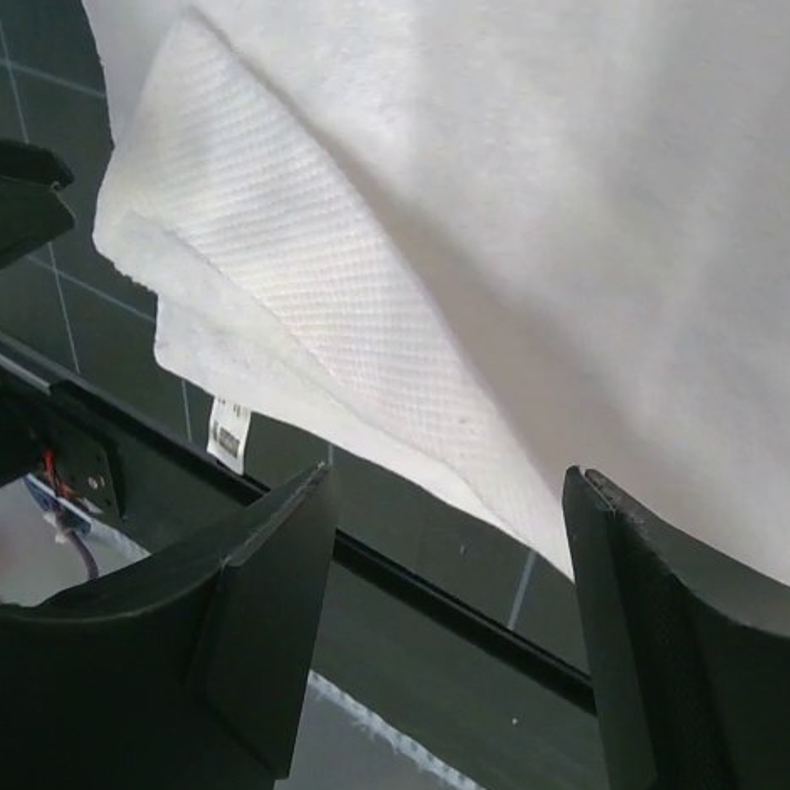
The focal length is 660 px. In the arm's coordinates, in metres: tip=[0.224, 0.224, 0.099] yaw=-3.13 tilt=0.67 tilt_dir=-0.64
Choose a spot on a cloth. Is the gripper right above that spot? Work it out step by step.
Cloth: at (666, 244)
Going straight down, the gripper lands at: (577, 369)
Gap right in the picture ≈ 0.021 m
Gap up in the picture ≈ 0.042 m
Picture right, in the arm's axes = (cos(yaw), sin(yaw)) = (cos(-3.13), sin(-3.13)) = (-1.000, -0.012)
Picture up, in the arm's axes = (-sin(yaw), cos(yaw)) = (0.012, -1.000)
Move = gap right * picture right + gap up * picture up = 0.021 * (-1.000, -0.012) + 0.042 * (0.012, -1.000) = (-0.020, -0.042) m
New position = tip + move = (0.224, 0.224) + (-0.020, -0.042) = (0.204, 0.182) m
Distance to move = sqrt((-0.020)^2 + (-0.042)^2) = 0.047 m
Lined up (within 0.02 m)? 0.047 >= 0.02, so no
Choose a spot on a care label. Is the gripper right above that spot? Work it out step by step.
Care label: at (229, 421)
Going straight down, the gripper lands at: (577, 369)
Gap right in the picture ≈ -0.196 m
Gap up in the picture ≈ -0.087 m
Picture right, in the arm's axes = (cos(yaw), sin(yaw)) = (cos(-3.13), sin(-3.13)) = (-1.000, -0.012)
Picture up, in the arm's axes = (-sin(yaw), cos(yaw)) = (0.012, -1.000)
Move = gap right * picture right + gap up * picture up = -0.196 * (-1.000, -0.012) + (-0.087) * (0.012, -1.000) = (0.195, 0.089) m
New position = tip + move = (0.224, 0.224) + (0.195, 0.089) = (0.419, 0.313) m
Distance to move = sqrt(0.195^2 + 0.089^2) = 0.214 m
Lined up (within 0.02 m)? 0.214 >= 0.02, so no
